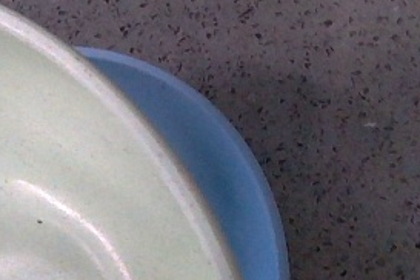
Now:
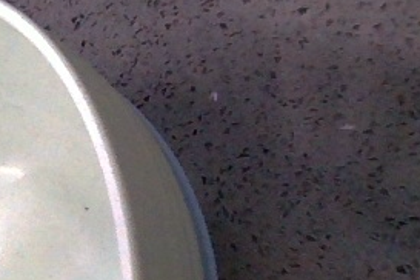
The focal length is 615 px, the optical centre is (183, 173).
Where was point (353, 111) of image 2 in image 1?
[374, 111]
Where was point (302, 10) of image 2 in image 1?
[328, 22]
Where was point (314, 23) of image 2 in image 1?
[339, 34]
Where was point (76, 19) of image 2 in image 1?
[124, 28]
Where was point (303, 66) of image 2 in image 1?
[330, 72]
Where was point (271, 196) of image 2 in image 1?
[305, 184]
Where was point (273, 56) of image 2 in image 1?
[303, 62]
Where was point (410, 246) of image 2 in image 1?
out of view
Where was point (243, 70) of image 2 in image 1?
[278, 74]
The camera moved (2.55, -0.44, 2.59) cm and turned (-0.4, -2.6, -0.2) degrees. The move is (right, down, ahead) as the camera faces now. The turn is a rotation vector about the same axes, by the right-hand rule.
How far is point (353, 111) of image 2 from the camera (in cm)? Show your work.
In image 1: (374, 111)
Lens distortion: small
With the camera's turn undone = (374, 111) rotated by (0.4, 2.6, 0.2) degrees = (405, 106)
Shift in x = 405 - 353 = 52 px
Pixels from centre = 405 - 183 = 222 px
Depth = (focal length * move right - pixels from centre * move ahead) / shift = (615 * 2.55 - 222 * 2.59) / 52 = (1568.25 - 574.98) / 52 = 993.27 / 52 = 19.1 cm
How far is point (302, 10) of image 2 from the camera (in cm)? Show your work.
In image 1: (328, 22)
Lens distortion: small
With the camera's turn undone = (328, 22) rotated by (0.4, 2.6, 0.2) degrees = (359, 16)
Shift in x = 359 - 302 = 57 px
Pixels from centre = 359 - 183 = 176 px
Depth = (focal length * move right - pixels from centre * move ahead) / shift = (615 * 2.55 - 176 * 2.59) / 57 = (1568.25 - 455.84) / 57 = 1112.41 / 57 = 19.5 cm
